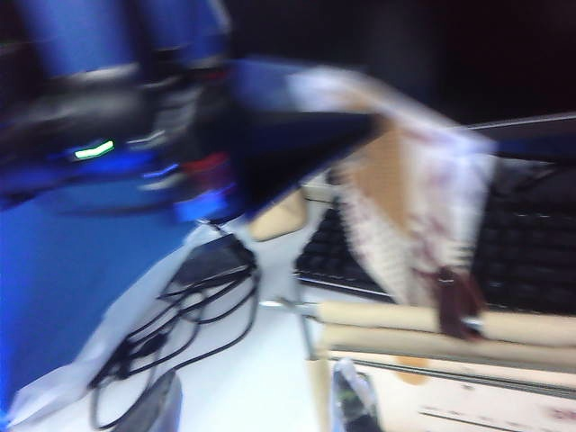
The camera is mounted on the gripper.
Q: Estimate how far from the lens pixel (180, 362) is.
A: The estimated depth of pixel (180, 362) from the camera is 47.5 centimeters.
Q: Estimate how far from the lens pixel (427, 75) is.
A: The estimated depth of pixel (427, 75) from the camera is 33.5 centimeters.
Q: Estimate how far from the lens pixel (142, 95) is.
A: The estimated depth of pixel (142, 95) from the camera is 17.8 centimeters.
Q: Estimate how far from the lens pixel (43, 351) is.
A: The estimated depth of pixel (43, 351) from the camera is 52.4 centimeters.
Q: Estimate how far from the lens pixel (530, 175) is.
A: The estimated depth of pixel (530, 175) from the camera is 44.9 centimeters.
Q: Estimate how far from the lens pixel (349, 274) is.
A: The estimated depth of pixel (349, 274) from the camera is 43.4 centimeters.
